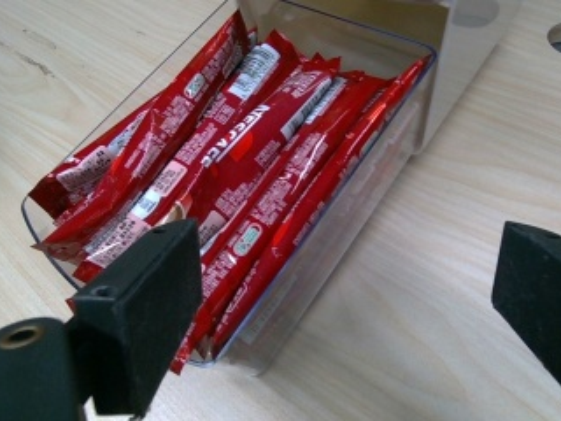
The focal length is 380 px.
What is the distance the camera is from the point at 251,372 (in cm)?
17.3

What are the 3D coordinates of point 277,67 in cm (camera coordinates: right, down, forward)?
(-0.1, -7.3, 19.6)

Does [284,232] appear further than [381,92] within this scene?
No

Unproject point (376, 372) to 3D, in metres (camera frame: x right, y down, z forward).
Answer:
(0.044, 0.074, 0.171)

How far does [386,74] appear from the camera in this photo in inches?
7.41

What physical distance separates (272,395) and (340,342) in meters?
0.039

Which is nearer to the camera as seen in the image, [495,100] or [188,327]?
[188,327]

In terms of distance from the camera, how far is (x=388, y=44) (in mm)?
175

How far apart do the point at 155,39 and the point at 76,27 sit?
0.305 feet

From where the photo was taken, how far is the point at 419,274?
0.633 ft

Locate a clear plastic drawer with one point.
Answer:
(351, 228)

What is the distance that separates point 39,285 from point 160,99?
13.1cm

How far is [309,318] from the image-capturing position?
0.624 ft

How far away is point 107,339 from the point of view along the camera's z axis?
0.065m

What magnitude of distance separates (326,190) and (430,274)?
0.282 ft

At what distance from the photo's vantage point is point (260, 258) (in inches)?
5.49

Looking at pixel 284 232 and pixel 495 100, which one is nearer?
pixel 284 232

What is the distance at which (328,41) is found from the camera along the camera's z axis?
0.204 metres
